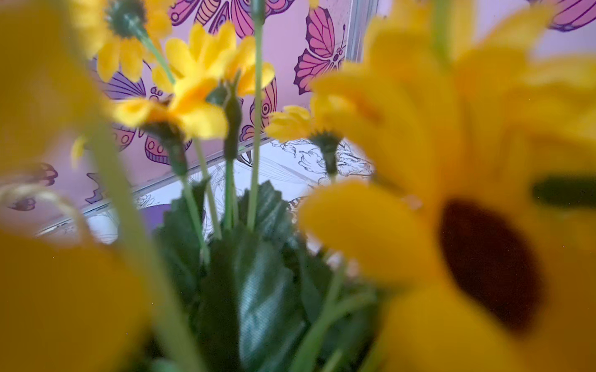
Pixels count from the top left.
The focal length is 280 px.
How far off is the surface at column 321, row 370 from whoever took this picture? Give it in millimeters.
55 millimeters.

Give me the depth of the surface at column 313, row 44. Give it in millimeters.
552 millimeters.

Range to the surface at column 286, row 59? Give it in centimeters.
52.8 centimeters.

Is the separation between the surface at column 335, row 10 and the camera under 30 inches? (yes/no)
Yes.

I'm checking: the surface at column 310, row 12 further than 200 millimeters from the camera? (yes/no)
Yes.

